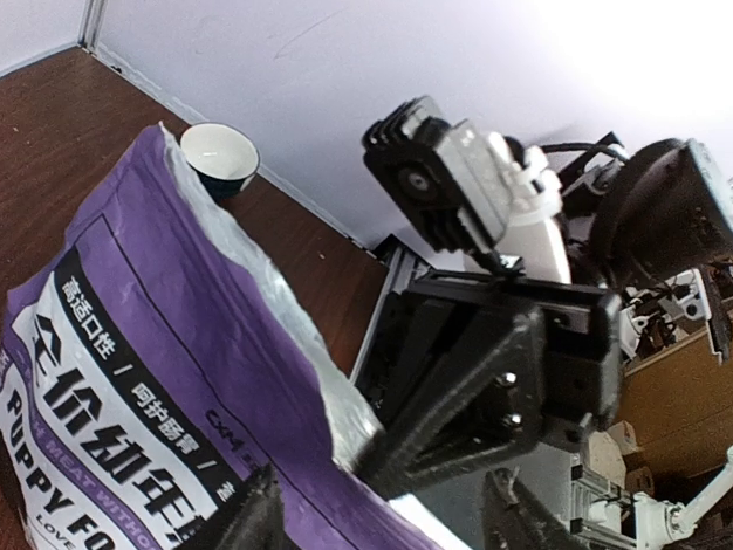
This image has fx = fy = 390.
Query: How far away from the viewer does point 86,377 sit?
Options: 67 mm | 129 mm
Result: 129 mm
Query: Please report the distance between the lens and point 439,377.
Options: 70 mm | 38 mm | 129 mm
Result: 129 mm
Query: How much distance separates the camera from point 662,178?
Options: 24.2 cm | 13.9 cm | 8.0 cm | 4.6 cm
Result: 13.9 cm
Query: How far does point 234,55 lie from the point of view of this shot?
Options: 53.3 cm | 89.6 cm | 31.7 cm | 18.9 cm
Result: 53.3 cm
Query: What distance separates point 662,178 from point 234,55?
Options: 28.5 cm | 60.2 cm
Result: 60.2 cm
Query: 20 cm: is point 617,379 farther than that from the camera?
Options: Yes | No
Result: No
